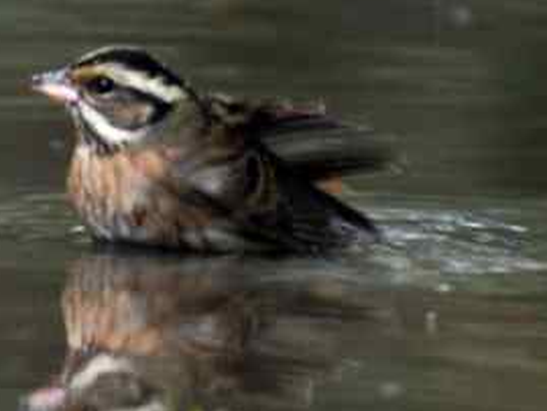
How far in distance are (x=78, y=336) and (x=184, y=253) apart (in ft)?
3.71

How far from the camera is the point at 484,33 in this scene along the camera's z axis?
502 inches

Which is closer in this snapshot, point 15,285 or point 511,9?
point 15,285

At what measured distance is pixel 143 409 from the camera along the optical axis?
701cm

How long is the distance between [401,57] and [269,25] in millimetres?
905

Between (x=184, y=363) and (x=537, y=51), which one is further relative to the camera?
(x=537, y=51)

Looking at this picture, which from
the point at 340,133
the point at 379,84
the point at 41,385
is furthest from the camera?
the point at 379,84

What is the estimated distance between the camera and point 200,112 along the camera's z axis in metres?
8.94

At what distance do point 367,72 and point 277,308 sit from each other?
3.62 metres

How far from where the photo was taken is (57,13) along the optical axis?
12.9 m

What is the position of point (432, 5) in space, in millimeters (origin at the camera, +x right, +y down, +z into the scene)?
(539, -681, 13496)

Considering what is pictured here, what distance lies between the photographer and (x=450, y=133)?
10.6 m

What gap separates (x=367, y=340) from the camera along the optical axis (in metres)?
7.77

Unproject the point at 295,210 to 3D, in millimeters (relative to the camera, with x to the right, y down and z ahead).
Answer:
(50, 11, 8868)

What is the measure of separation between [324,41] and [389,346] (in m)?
4.87

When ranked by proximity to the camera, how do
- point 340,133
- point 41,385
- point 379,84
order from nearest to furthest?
1. point 41,385
2. point 340,133
3. point 379,84

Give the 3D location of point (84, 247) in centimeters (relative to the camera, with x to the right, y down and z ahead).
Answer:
(-42, 9, 891)

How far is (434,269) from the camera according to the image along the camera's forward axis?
8.62 meters

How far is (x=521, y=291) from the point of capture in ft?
27.5

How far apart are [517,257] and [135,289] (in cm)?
93

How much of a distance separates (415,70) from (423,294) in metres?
3.49

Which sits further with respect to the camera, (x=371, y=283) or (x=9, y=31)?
(x=9, y=31)

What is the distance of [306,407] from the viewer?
709 centimetres
